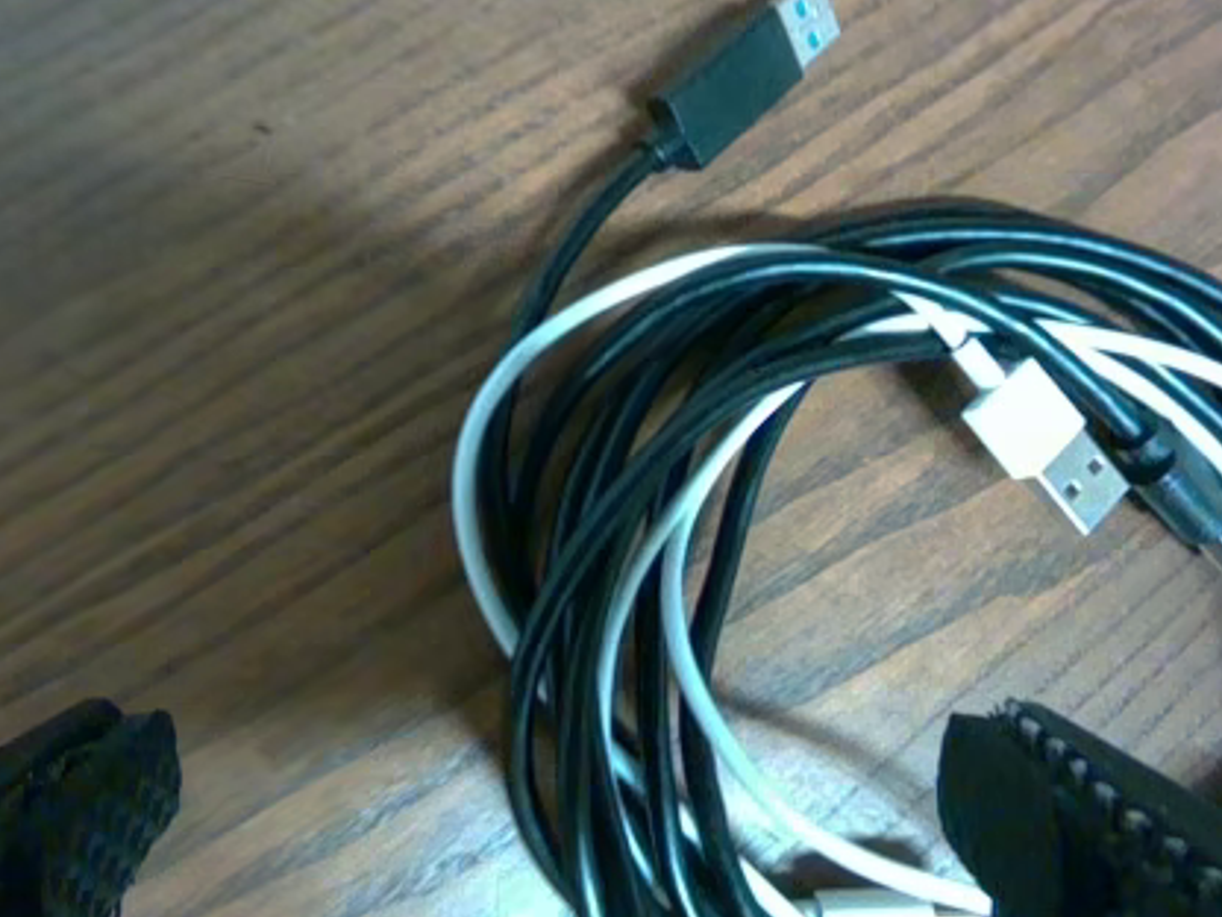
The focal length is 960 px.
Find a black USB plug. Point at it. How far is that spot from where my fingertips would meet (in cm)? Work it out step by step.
Where the fingertips would meet: at (556, 758), depth ≈ 9.5 cm
Black USB plug: at (738, 83), depth ≈ 16.1 cm
Ahead = object depth - fingertip depth = 16.1 - 9.5 = 6.6 cm
Right of the fingertips ≈ 3.0 cm
Down from the fingertips ≈ -9.1 cm
Distance = √(ahead² + right² + down²) = √(6.6² + 3.0² + (-9.1)²) = 11.6 cm
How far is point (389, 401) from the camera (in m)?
0.154
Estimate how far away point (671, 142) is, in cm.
15.9
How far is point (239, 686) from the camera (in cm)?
14.5
